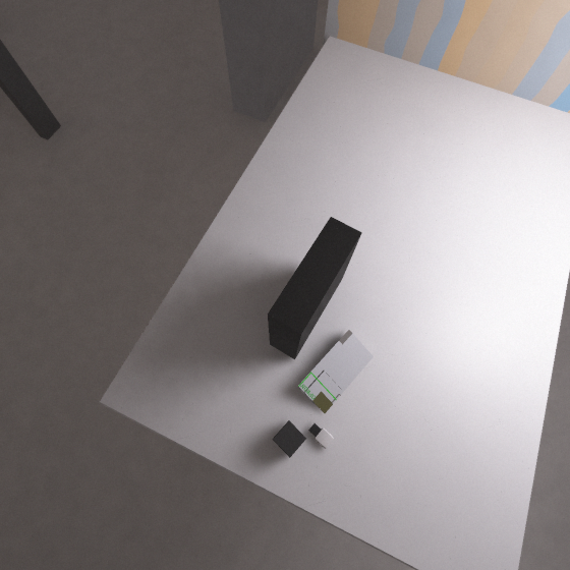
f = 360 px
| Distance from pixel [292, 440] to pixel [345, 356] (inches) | 5.2 |
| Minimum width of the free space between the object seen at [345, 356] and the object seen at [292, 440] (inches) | 1.6 |
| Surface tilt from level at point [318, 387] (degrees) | 22 |
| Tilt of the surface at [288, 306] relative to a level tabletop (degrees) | 0 |
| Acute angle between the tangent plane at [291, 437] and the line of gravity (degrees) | 90 |
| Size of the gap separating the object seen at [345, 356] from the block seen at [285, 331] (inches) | 1.1 |
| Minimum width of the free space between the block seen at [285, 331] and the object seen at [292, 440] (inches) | 3.2 |
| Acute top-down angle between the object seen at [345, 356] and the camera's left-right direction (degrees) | 47 |
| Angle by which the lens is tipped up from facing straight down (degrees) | 22 |
